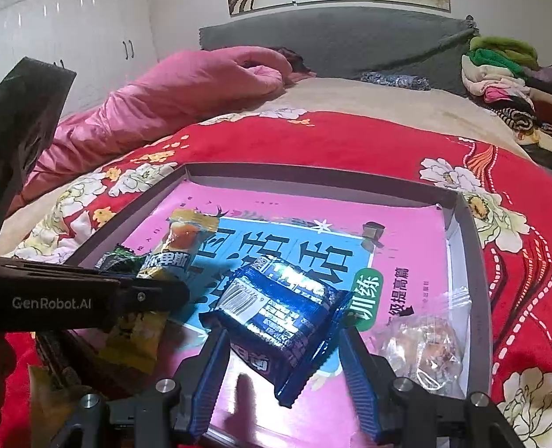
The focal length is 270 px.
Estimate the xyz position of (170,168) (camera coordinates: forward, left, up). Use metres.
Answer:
(0.351, 0.146, 0.081)

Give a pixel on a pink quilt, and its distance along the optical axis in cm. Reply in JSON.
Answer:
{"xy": [184, 88], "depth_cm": 65.8}

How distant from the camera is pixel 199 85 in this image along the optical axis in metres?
0.678

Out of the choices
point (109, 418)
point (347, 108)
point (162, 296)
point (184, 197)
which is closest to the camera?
point (109, 418)

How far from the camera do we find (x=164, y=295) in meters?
0.140

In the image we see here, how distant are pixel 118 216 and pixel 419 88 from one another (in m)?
1.625

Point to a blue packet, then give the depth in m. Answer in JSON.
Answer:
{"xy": [281, 316], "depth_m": 0.126}

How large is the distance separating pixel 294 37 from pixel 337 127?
5.644 ft

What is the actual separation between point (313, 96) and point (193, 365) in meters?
0.976

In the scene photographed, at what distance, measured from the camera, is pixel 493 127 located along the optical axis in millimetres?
569

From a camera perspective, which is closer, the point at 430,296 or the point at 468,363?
the point at 468,363

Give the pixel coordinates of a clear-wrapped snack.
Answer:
(430, 343)

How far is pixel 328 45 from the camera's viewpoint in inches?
63.13

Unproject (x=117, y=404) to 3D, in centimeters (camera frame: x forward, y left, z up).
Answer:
(6.0, 5.1, -5.4)

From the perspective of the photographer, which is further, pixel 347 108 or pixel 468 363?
pixel 347 108

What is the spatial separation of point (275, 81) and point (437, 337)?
3.606 feet

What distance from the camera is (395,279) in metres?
0.163

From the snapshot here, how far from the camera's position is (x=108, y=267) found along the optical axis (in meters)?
0.168

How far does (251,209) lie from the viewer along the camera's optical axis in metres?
0.258

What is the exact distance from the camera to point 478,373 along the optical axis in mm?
82
